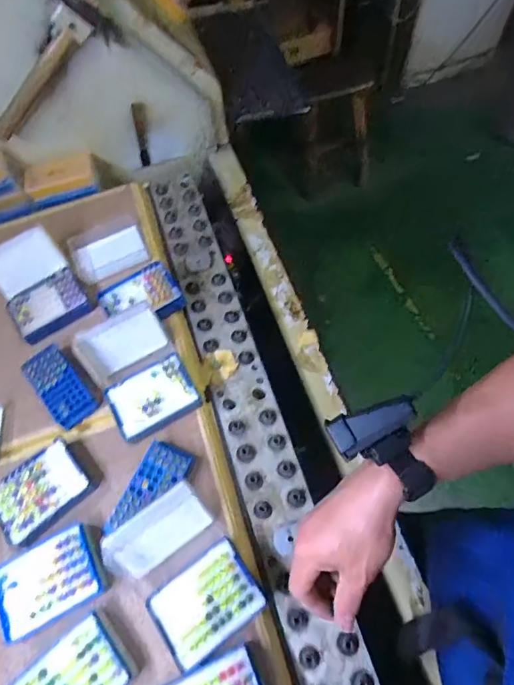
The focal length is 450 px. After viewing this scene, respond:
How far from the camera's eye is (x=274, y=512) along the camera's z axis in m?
0.534

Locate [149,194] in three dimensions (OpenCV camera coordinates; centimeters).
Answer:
(-19.3, -26.4, 78.7)

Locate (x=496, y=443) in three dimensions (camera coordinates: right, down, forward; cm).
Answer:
(20.0, 8.5, 38.3)

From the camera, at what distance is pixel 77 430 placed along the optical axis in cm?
58.4

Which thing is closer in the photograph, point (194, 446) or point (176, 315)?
point (194, 446)

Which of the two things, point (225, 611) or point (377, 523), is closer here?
point (377, 523)

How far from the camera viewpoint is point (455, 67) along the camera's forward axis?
209.1 centimetres

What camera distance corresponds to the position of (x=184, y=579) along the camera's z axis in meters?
0.473

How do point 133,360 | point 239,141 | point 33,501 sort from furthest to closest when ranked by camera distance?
1. point 239,141
2. point 133,360
3. point 33,501

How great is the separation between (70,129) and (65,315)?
0.387 m

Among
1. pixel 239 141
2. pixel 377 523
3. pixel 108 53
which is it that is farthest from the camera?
pixel 239 141

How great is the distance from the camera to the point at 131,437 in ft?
1.775

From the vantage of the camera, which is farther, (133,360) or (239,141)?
(239,141)

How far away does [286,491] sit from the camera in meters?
0.537

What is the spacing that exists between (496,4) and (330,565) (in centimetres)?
224.6

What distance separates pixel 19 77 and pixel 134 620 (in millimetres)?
780

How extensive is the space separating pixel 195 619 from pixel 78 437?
0.261m

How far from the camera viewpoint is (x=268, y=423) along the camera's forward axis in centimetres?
57.8

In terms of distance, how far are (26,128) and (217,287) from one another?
461 mm

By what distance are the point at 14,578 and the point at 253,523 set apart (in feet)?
0.881

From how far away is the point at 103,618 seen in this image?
0.482 m

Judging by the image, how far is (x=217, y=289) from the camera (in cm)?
67.2

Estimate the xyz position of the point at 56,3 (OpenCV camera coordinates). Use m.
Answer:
(-0.274, -0.464, 0.595)
